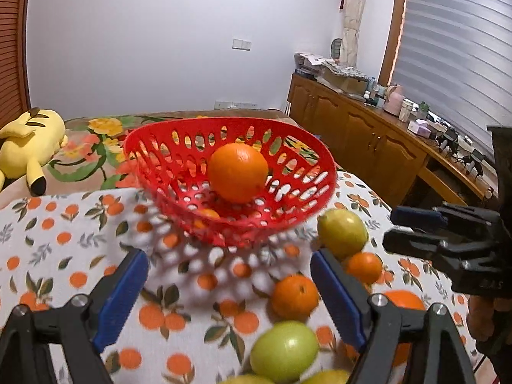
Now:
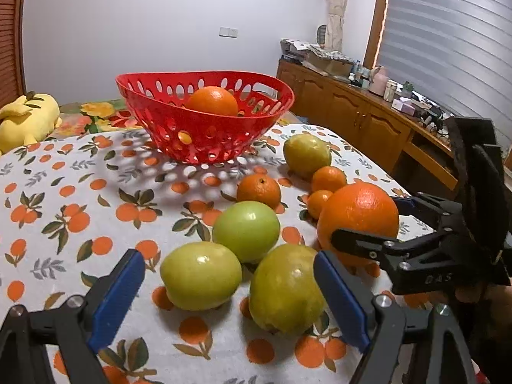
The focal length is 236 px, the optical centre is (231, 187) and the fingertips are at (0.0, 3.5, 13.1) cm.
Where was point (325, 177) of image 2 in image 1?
[361, 268]
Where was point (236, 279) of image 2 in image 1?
out of view
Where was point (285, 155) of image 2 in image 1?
[319, 231]
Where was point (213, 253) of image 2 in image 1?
out of view
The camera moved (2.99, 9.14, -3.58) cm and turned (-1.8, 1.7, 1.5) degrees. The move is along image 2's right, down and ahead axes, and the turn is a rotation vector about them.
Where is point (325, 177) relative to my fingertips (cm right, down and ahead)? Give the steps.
In image 1: (361, 268)
Lens distortion: too large to triangulate
Depth by eye ≈ 26.7 cm
Right of the camera ≈ 11.2 cm
Down from the camera ≈ -1.2 cm
From the fingertips = (right, down, depth) - fingertips = (11.2, -1.2, 26.7) - (0.0, 3.5, 13.1) = (11.2, -4.7, 13.6) cm
Between the fingers? no
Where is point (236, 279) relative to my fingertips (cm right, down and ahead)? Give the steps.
In image 1: out of view, so can't triangulate
Depth by eye ≈ 15.2 cm
Right of the camera ≈ 0.4 cm
Down from the camera ≈ 6.2 cm
From the fingertips = (right, down, depth) - fingertips = (0.4, 6.2, 15.2) - (0.0, 3.5, 13.1) = (0.4, 2.7, 2.1) cm
Between the fingers? no
